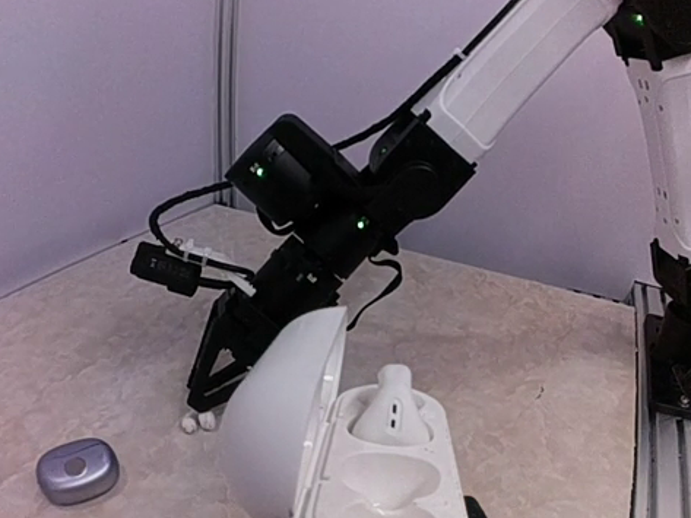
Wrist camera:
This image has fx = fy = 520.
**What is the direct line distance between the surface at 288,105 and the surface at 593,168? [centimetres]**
50.6

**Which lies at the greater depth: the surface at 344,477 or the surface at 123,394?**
surface at 123,394

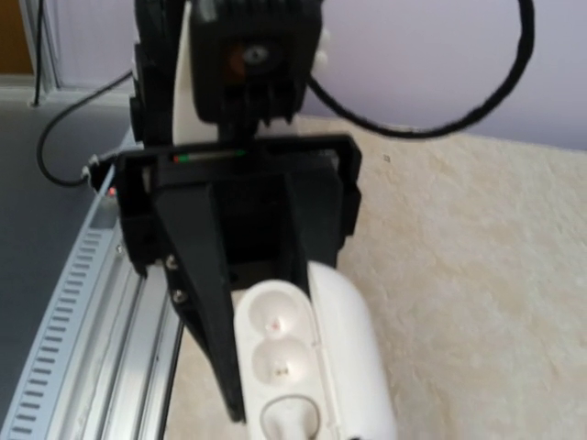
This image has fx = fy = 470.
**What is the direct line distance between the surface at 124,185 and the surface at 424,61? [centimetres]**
61.4

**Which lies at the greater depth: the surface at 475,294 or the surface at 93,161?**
surface at 93,161

